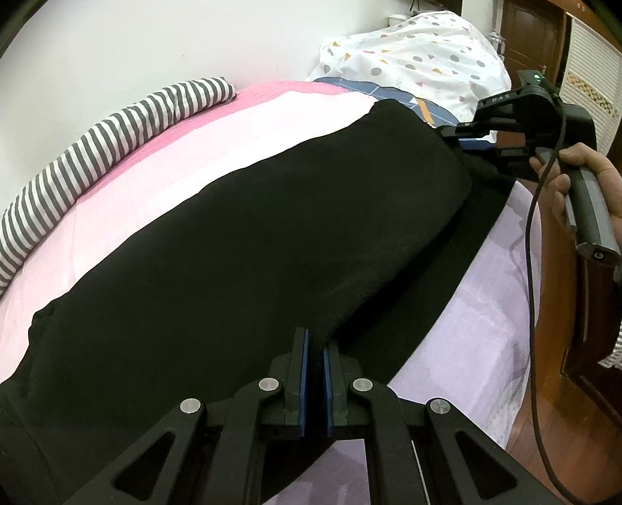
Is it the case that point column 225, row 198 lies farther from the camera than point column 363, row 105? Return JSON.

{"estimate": false}

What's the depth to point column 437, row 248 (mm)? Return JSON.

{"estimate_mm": 175}

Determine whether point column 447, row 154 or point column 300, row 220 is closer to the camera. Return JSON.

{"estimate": "point column 300, row 220"}

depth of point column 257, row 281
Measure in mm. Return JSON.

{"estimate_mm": 150}

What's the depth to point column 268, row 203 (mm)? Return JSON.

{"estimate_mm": 189}

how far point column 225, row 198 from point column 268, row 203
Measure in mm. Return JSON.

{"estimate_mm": 39}

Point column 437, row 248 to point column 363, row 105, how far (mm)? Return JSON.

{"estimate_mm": 380}

